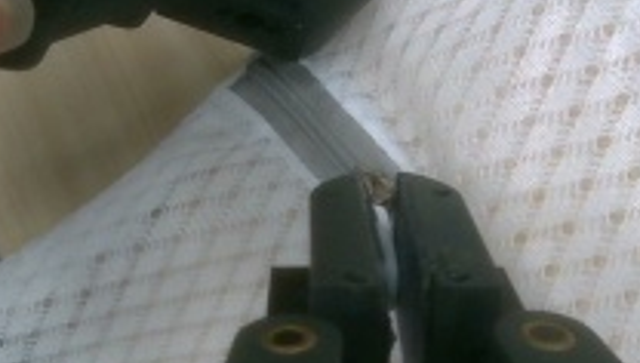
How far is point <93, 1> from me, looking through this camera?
Around 10.1 cm.
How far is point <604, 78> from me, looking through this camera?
Around 12.1 cm.
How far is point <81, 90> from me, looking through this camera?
Around 17.7 cm.
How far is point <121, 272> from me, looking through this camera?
Around 14.1 cm.
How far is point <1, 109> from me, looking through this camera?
Around 18.8 cm.
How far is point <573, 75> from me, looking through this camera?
Around 12.3 cm.
